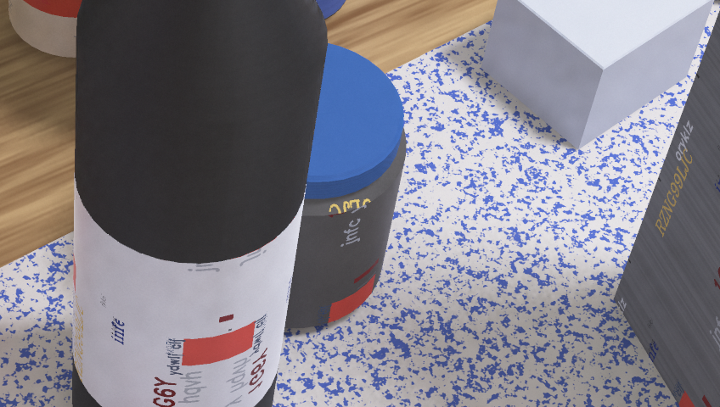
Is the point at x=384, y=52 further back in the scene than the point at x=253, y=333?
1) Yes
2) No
1) Yes
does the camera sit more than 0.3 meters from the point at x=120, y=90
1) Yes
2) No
1) Yes
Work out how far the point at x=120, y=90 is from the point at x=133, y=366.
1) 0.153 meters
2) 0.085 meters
1) 0.153 meters
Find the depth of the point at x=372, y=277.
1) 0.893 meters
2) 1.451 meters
1) 0.893 meters
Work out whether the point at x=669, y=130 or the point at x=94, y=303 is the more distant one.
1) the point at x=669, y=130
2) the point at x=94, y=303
1) the point at x=669, y=130
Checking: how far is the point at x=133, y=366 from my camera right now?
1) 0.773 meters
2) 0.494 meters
1) 0.773 meters
